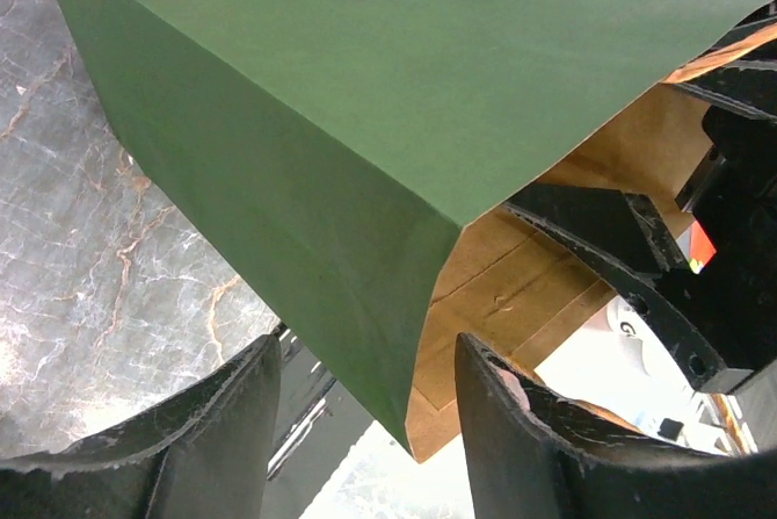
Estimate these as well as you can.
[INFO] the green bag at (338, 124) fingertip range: 7.0 centimetres
